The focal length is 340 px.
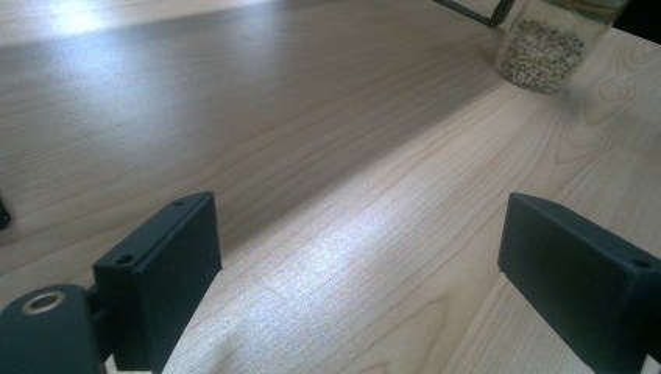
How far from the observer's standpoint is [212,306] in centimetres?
12.8

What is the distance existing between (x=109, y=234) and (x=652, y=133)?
0.370 meters

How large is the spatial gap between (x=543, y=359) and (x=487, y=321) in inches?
0.92

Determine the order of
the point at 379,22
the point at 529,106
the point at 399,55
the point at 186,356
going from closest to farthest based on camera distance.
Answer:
the point at 186,356
the point at 529,106
the point at 399,55
the point at 379,22

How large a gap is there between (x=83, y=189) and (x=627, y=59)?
49.7 centimetres

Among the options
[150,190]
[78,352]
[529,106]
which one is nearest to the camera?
[78,352]

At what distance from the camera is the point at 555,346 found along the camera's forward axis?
0.135 metres

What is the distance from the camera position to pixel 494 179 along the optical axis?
0.200m

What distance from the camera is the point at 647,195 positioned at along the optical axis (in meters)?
0.210

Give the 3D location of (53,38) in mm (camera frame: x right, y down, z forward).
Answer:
(-194, -105, 236)

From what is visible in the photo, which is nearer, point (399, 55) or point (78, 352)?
point (78, 352)

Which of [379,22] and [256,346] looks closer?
[256,346]

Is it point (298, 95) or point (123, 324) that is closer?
point (123, 324)

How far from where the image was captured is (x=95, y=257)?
13.4cm

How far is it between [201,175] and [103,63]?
12.7cm

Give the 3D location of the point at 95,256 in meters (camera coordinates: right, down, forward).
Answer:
(-0.094, 0.028, 0.135)

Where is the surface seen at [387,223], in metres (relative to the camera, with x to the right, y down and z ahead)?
(0.029, 0.018, 0.166)

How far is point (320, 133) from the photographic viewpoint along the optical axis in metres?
0.206

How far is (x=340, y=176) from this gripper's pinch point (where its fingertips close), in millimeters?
72

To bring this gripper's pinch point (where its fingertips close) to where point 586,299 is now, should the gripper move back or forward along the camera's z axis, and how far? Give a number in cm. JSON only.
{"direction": "back", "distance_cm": 4.8}

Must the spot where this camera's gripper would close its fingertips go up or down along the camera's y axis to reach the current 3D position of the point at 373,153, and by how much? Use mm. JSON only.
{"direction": "up", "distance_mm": 26}

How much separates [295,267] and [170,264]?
7.9 centimetres

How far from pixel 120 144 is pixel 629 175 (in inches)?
12.29

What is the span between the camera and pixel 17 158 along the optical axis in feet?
0.532

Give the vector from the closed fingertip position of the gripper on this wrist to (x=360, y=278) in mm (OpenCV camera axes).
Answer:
(3, 33, 32)

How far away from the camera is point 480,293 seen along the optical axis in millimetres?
147

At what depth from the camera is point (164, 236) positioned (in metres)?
0.070
